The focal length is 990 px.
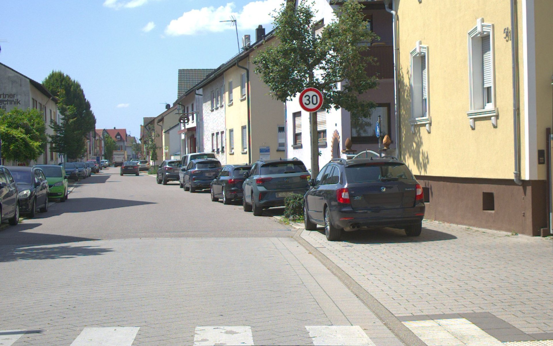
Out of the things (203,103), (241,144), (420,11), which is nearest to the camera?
(420,11)

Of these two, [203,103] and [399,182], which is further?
[203,103]

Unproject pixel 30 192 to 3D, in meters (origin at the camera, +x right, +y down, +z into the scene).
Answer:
(-7.13, 0.67, 28.84)

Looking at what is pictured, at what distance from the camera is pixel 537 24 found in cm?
1701

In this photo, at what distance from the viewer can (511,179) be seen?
18.2m

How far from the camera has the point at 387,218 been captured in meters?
17.3

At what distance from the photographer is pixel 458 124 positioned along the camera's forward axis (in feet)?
68.4

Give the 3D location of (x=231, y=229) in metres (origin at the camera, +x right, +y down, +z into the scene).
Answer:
(-0.97, 1.36, 22.35)

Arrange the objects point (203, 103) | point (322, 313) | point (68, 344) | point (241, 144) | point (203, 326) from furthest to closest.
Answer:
point (203, 103)
point (241, 144)
point (322, 313)
point (203, 326)
point (68, 344)

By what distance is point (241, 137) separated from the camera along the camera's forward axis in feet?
187

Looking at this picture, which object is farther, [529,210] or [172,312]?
[529,210]

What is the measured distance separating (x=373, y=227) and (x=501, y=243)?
224 cm

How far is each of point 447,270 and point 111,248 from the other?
271 inches

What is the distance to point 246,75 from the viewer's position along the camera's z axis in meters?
52.9

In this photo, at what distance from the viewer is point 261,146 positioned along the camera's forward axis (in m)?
48.9

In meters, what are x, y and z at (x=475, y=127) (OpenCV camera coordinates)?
(4.06, -0.84, 19.92)

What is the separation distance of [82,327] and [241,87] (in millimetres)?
45866

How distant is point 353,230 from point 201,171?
31053 mm

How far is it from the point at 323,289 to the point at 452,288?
1.57 m

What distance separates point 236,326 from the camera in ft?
30.7

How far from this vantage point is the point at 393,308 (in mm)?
10235

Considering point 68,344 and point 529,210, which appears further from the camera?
point 529,210

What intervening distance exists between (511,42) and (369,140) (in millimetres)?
14529
